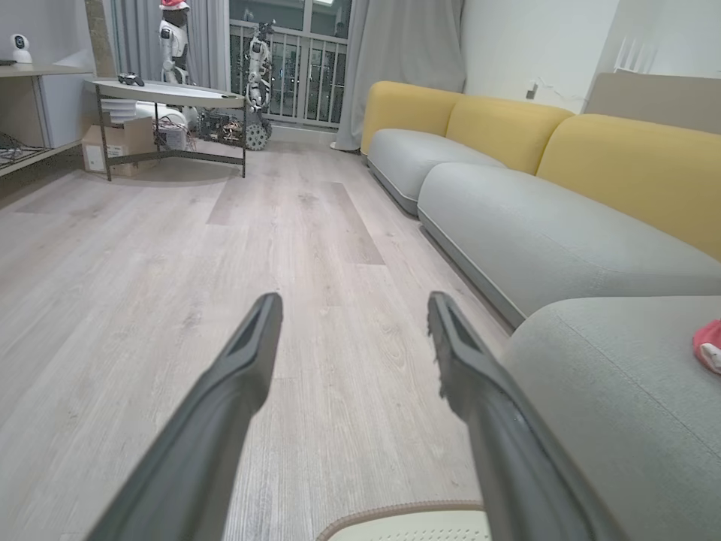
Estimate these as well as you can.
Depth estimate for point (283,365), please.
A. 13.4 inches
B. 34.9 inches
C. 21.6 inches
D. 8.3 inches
B
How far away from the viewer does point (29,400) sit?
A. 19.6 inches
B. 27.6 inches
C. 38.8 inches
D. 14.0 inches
B
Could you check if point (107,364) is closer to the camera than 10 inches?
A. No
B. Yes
A
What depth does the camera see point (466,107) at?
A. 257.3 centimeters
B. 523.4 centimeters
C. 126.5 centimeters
A
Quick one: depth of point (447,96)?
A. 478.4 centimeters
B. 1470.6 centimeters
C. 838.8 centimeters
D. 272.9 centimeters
D
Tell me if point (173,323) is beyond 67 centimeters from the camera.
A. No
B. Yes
B
